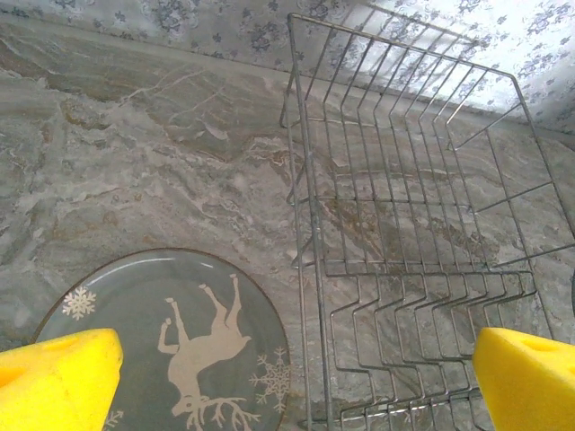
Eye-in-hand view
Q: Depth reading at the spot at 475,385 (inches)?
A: 16.0
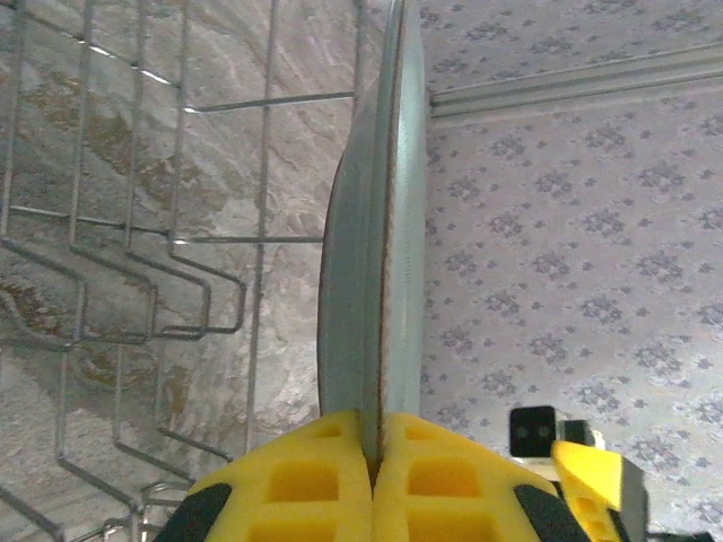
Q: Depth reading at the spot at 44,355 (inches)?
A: 8.2
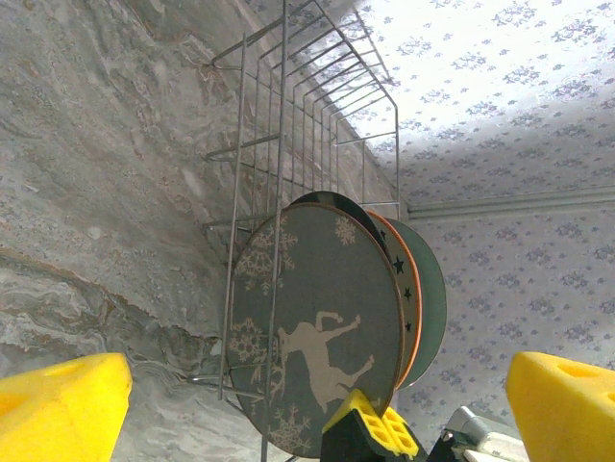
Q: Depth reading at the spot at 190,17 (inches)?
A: 15.9
